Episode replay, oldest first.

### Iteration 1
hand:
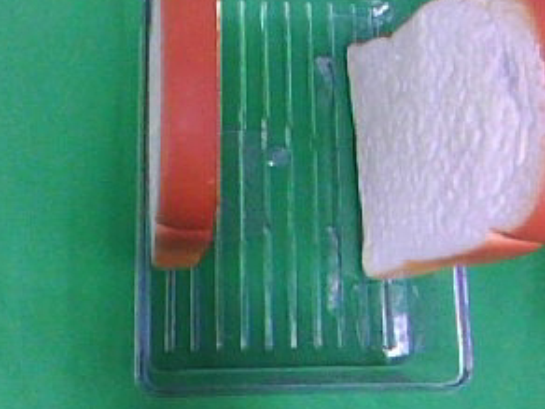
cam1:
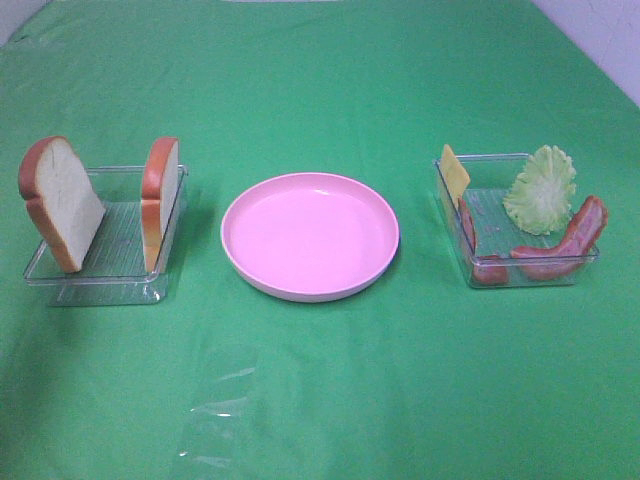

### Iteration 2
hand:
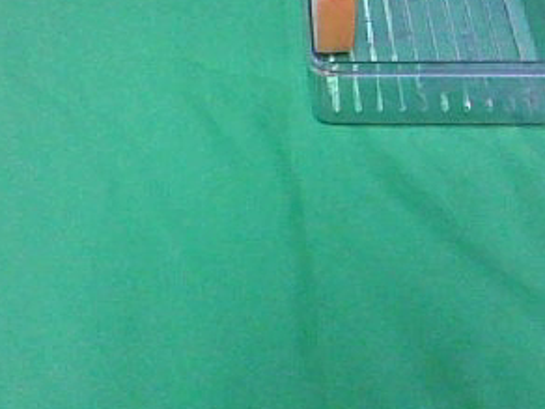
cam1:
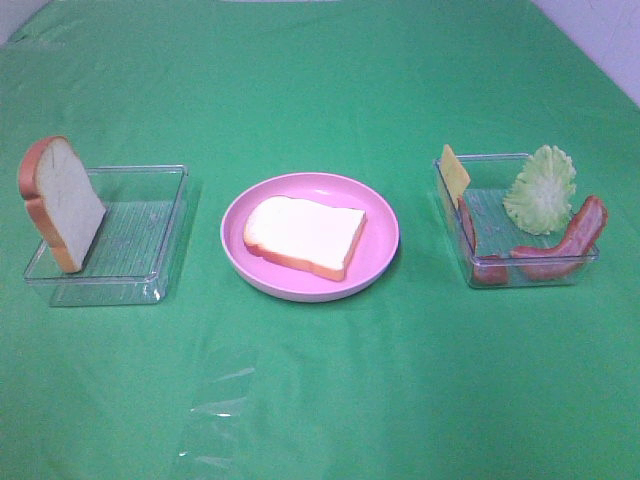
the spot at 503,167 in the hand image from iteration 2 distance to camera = 0.452 metres
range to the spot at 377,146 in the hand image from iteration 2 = 0.454 metres
